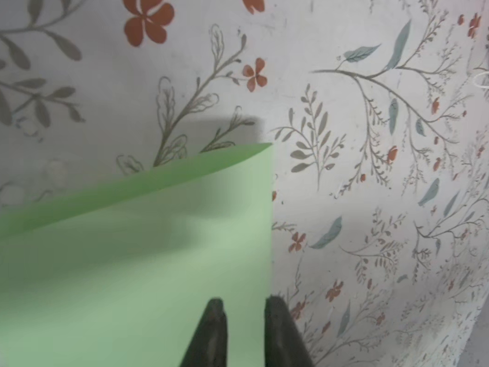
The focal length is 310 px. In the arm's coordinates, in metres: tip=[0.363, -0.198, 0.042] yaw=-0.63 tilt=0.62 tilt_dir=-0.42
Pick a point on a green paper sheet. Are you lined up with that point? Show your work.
Green paper sheet: pixel (94, 272)
Where the gripper would land if it went straight down: (194, 251)
Error right in the image ≈ -0.034 m
Error up in the image ≈ 0.008 m (measured in the arm's xy plane; from this camera angle, the point appears below the landing spot)
Image right, in the arm's axes = (cos(yaw), sin(yaw)) = (cos(-0.63), sin(-0.63)) = (0.808, -0.589)
Image up, in the arm's axes = (-sin(yaw), cos(yaw)) = (0.589, 0.808)
Move = error right · image right + error up · image up = -0.034 · (0.808, -0.589) + 0.008 · (0.589, 0.808) = (-0.023, 0.026) m
Goal = tip + move = (0.363, -0.198) + (-0.023, 0.026) = (0.340, -0.172) m
Distance to move = √((-0.023)² + 0.026²) = 0.035 m
Lined up (within 0.02 m)? 0.035 ≥ 0.02, so no
